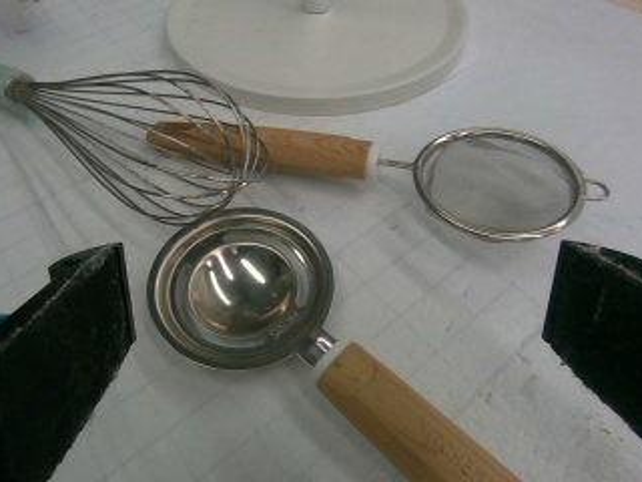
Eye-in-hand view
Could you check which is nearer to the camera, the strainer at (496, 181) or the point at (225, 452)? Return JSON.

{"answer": "point at (225, 452)"}

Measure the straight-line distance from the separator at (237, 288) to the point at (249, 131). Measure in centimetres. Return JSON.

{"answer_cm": 8.3}

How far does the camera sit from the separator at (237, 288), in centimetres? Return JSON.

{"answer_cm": 16.8}

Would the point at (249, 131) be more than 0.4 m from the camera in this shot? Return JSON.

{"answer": false}

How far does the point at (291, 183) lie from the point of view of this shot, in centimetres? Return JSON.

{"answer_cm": 21.5}

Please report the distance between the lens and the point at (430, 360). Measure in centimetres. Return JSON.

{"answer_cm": 16.2}

